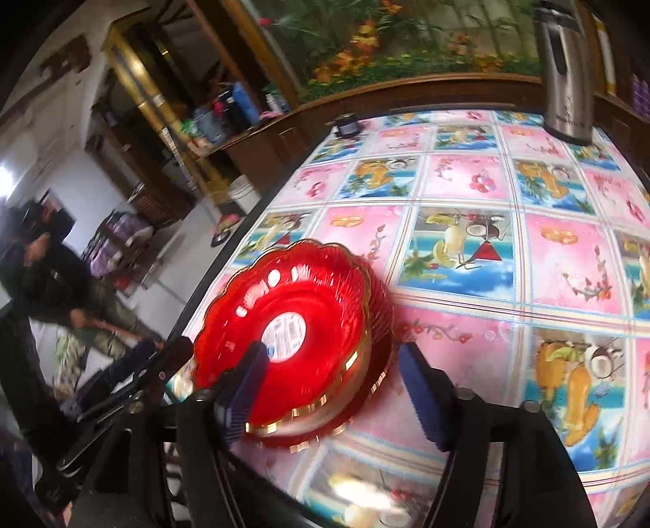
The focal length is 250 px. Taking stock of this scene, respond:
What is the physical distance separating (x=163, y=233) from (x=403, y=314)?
4.232 metres

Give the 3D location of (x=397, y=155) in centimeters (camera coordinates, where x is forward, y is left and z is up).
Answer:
(41.4, -12.2, 23.0)

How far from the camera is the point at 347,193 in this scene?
0.395 m

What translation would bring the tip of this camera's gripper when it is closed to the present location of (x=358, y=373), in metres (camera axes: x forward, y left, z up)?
(0.017, -0.016, -0.021)

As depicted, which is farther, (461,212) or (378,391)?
(461,212)

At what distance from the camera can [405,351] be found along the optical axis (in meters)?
0.106

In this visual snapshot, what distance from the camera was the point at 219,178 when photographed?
194.0 cm

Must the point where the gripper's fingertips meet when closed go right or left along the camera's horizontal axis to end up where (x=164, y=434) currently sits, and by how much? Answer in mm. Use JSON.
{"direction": "left", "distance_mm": 61}

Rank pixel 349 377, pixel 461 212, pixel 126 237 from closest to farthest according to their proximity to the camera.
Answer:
pixel 349 377, pixel 461 212, pixel 126 237

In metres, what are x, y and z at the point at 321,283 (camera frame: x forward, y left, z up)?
(0.202, 0.008, -0.003)

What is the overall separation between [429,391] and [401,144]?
1.598 ft

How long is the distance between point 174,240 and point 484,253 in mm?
3568

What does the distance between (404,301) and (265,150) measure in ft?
5.094

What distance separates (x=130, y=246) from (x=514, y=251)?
316.8cm

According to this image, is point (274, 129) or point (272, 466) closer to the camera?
point (272, 466)

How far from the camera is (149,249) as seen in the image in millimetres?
2698

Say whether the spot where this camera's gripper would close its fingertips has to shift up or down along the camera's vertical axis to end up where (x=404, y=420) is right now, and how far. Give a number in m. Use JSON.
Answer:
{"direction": "down", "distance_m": 0.077}

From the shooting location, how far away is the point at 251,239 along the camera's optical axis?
0.434 metres

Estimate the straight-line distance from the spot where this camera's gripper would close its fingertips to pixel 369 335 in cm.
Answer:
2.5

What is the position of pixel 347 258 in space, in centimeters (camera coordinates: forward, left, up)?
(18.5, -1.2, 1.5)

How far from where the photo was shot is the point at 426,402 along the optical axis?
78 mm

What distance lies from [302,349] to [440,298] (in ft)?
0.458

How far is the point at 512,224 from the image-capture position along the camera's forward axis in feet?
0.768

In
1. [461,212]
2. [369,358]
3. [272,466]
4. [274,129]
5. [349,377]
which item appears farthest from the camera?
[274,129]

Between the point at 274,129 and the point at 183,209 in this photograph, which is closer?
the point at 274,129

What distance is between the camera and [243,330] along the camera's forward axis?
0.711ft

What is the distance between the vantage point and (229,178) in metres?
1.991
